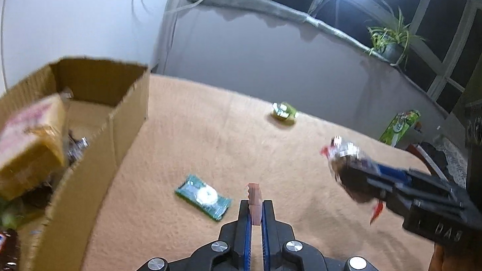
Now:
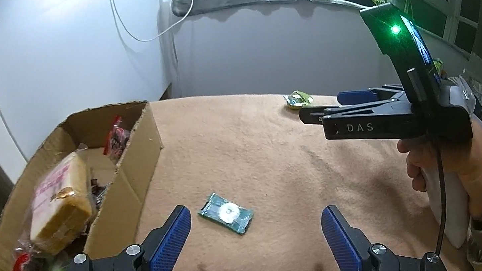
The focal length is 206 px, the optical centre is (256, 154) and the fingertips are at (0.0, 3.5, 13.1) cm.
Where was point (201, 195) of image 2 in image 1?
[180, 174]
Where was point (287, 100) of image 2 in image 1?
[275, 109]
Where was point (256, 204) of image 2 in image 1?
[234, 195]
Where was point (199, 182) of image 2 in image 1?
[179, 161]
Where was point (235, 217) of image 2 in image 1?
[213, 202]
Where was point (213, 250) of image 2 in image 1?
[186, 230]
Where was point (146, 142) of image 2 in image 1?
[138, 106]
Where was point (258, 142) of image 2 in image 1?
[242, 139]
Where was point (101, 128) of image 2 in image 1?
[91, 81]
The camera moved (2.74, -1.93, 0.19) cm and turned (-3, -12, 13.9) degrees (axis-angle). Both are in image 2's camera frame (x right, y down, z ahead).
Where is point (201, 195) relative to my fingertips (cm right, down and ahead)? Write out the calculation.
Same point in image 1: (180, 174)
Lens distortion: small
Corrected for the turn = (180, 174) rotated by (3, 12, -13.9) degrees = (231, 174)
Shift in x = 231 - 201 = 30 px
Pixels from centre = 231 - 256 = -25 px
Depth = (focal length * move right - pixels from centre * move ahead) / shift = (206 * 2.74 - (-25) * 0.19) / 30 = (564.44 - (-4.75)) / 30 = 569.19 / 30 = 19.0 cm
Right of the camera ~ -5.3 cm
Down from the camera ~ 3.9 cm
Offset = (right, down, depth) - fingertips = (-5.3, 3.9, 19.0) - (0.0, 3.5, 13.1) = (-5.3, 0.4, 5.9) cm
Between the fingers? no
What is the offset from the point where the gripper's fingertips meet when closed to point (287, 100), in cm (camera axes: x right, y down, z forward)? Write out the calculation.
Same point in image 1: (275, 109)
Lens distortion: too large to triangulate
Depth by eye ~ 30.2 cm
Right of the camera ~ 4.7 cm
Down from the camera ~ -8.1 cm
Offset = (right, down, depth) - fingertips = (4.7, -8.1, 30.2) - (0.0, 3.5, 13.1) = (4.7, -11.6, 17.1) cm
Between the fingers? no
